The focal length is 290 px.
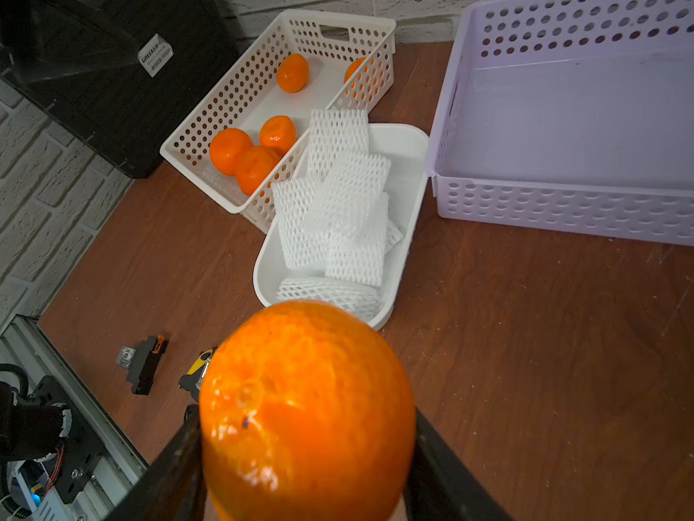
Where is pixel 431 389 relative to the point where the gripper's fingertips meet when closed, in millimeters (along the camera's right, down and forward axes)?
(92, 66, 203)

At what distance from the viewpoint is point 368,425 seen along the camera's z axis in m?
0.07

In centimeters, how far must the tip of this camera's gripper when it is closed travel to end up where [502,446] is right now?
24.6

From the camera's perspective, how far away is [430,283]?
33.7cm

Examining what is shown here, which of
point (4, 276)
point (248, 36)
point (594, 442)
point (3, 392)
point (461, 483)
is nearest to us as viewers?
point (461, 483)

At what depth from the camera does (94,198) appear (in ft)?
1.88

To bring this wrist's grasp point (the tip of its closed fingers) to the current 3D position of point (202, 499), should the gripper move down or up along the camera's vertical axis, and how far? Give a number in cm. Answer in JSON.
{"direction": "down", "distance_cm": 1.9}

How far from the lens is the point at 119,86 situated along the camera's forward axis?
468 millimetres

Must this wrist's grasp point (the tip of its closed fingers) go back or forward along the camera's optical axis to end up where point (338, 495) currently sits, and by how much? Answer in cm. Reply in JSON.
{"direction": "back", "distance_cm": 3.1}

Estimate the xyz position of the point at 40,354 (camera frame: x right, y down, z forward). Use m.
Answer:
(-0.547, 0.157, 0.451)

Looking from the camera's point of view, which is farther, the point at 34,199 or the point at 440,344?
the point at 34,199

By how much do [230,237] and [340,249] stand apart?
0.681 feet

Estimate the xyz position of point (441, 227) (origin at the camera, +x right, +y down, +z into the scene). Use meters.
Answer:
(0.107, -0.037, 0.358)

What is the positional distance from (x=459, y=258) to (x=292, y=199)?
0.637ft

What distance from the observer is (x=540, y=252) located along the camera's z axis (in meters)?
0.32

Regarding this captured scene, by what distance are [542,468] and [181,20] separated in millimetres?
790

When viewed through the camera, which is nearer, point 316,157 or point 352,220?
point 352,220

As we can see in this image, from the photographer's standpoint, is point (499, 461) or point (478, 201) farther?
point (478, 201)

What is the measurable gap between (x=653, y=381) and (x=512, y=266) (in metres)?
0.12

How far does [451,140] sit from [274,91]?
1.162 feet

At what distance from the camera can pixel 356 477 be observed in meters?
0.07

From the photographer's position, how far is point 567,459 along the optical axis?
0.26 meters

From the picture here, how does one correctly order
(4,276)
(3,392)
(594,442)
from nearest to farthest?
(594,442) < (3,392) < (4,276)

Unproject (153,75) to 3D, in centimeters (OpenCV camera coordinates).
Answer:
(-37.0, -32.9, 50.5)

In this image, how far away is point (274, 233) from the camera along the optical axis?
1.130 feet

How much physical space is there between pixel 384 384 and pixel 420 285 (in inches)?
10.70

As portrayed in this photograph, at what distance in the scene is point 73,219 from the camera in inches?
21.68
